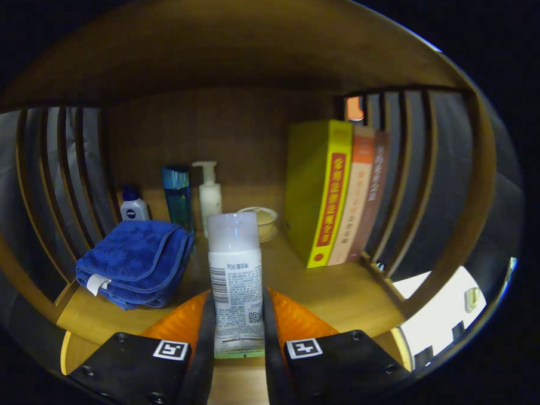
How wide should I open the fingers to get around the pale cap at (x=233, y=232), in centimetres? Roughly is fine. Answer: Approx. 3 centimetres.
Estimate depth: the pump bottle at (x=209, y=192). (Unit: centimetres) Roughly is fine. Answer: Approx. 42 centimetres.
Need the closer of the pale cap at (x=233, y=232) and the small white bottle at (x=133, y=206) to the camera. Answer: The pale cap.
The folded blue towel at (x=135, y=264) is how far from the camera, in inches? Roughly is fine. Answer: Approx. 11 inches.
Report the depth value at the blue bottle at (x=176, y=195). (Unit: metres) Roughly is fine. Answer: Approx. 0.40 metres.
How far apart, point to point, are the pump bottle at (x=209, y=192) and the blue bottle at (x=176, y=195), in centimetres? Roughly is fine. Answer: Approx. 7 centimetres.
